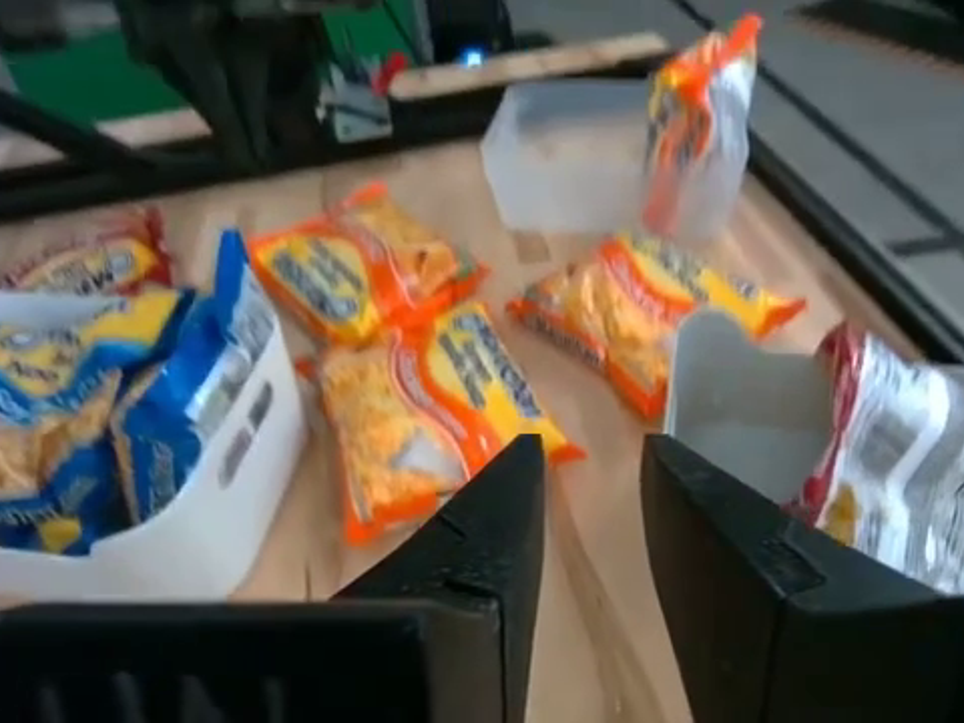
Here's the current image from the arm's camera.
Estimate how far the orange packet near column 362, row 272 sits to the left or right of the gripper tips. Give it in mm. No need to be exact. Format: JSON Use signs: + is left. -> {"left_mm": 132}
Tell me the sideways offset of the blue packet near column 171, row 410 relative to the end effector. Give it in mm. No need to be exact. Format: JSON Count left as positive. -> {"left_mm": 148}
